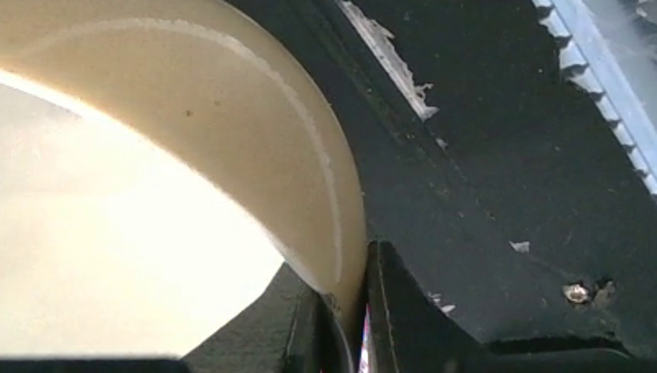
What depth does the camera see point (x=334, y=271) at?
Maybe 4.6 inches.
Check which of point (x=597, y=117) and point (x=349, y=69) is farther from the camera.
I'd go with point (x=349, y=69).
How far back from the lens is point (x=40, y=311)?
Roughly 7.1 inches.
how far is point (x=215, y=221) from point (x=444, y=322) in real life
3.7 inches
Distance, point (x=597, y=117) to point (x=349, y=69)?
Around 3.4 inches, point to point.
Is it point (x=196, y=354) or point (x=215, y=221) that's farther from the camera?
Point (x=215, y=221), by depth.
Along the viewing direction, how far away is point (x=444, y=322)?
Depth: 3.8 inches.
